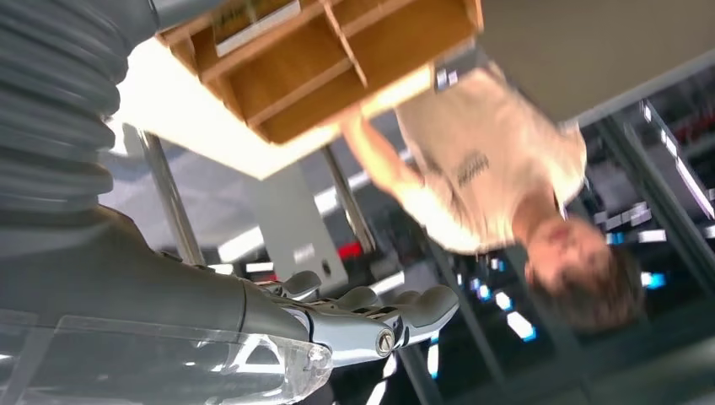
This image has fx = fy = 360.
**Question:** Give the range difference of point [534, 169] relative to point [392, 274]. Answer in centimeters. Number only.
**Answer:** -18.3

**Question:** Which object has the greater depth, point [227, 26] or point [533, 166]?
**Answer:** point [533, 166]

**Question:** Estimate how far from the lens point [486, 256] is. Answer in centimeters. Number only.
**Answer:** 338.5

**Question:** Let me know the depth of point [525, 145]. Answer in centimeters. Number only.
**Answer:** 83.6

